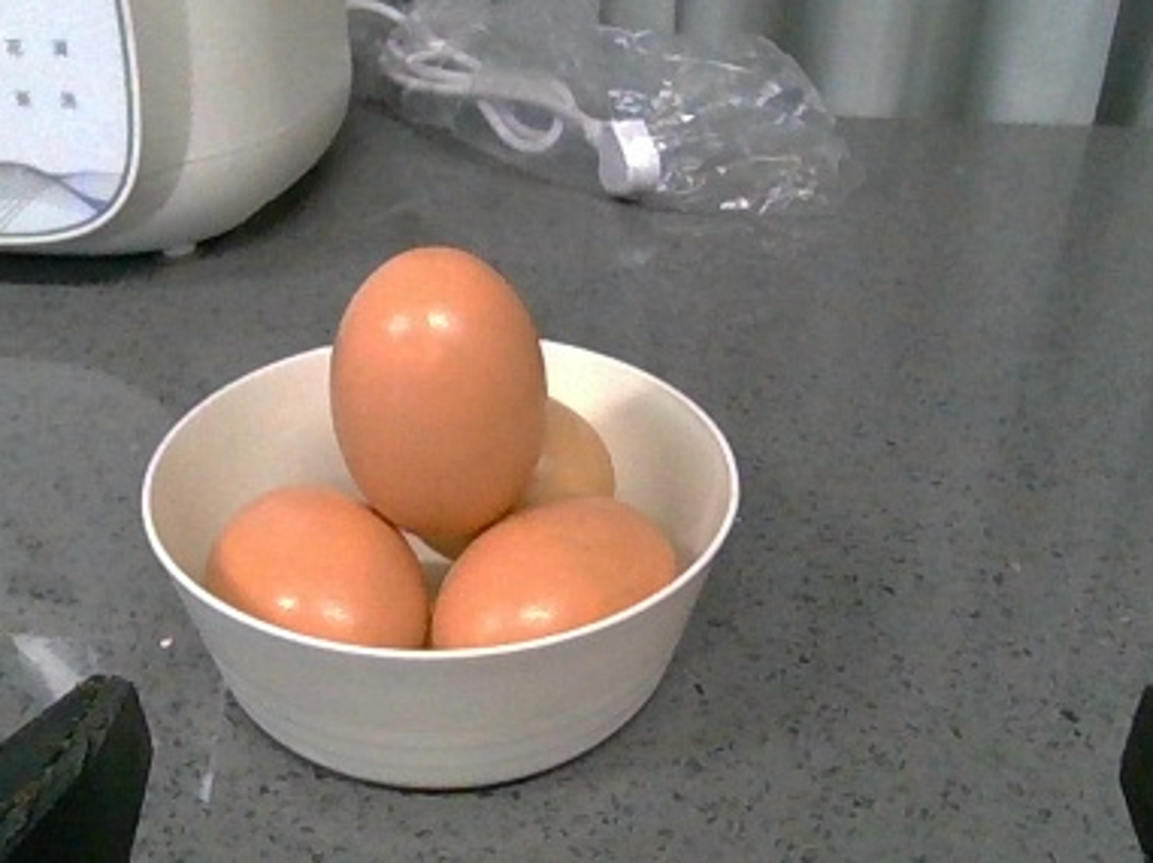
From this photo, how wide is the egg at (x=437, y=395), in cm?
4.2 cm
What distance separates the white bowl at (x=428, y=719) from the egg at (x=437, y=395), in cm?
5.9 cm
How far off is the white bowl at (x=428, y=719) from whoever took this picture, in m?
0.208 m
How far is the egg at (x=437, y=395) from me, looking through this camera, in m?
0.224 m
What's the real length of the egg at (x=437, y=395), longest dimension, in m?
0.060 m
